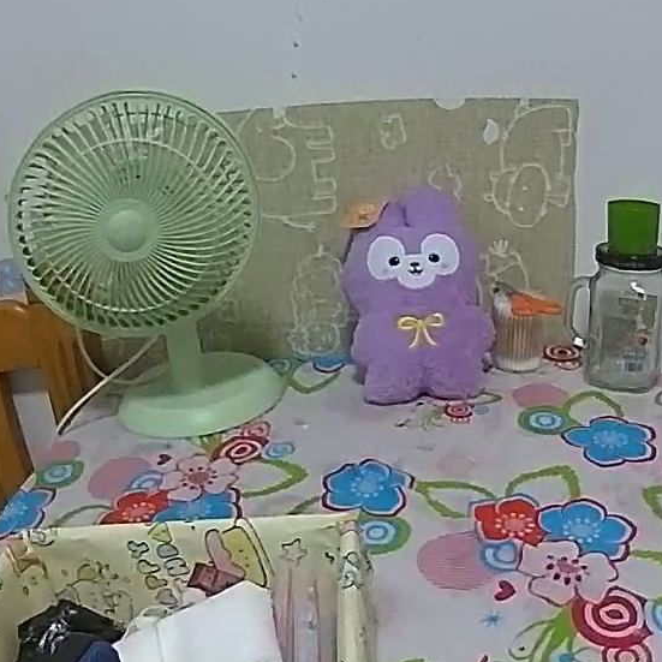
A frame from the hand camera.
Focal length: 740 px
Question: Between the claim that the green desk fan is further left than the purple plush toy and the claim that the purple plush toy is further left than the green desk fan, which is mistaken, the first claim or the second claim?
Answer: the second claim

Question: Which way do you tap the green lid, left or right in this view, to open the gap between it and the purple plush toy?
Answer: right

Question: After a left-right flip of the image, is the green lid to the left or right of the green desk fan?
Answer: left

